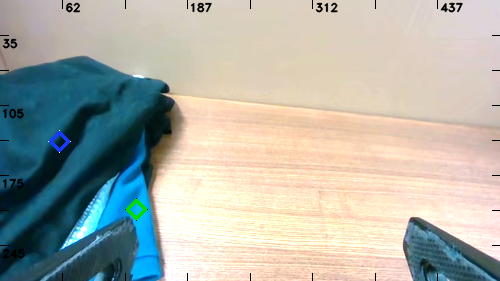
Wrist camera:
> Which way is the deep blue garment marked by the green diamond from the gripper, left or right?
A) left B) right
A) left
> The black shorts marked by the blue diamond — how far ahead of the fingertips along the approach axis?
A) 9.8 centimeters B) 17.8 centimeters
B) 17.8 centimeters
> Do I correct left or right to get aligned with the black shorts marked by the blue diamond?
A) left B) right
A) left
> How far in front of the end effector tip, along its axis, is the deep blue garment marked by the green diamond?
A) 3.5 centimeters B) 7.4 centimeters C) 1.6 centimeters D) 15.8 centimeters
D) 15.8 centimeters
